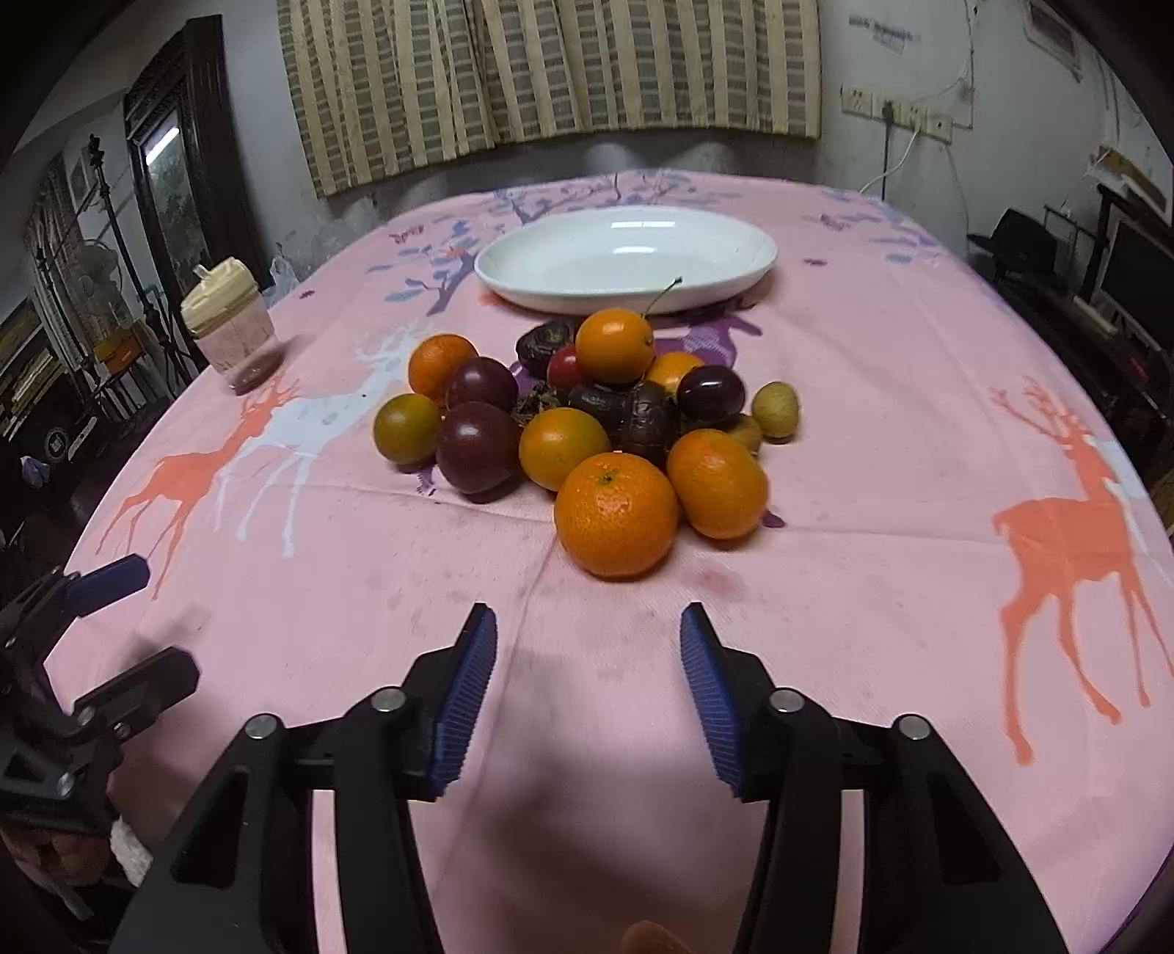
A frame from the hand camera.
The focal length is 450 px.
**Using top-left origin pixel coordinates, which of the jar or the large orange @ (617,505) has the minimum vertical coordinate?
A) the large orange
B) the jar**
B)

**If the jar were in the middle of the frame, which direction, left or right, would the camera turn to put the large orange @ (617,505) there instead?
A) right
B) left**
A)

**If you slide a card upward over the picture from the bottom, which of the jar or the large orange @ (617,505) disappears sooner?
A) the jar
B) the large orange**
B)

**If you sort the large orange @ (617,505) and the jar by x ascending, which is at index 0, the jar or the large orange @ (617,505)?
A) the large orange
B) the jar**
B)

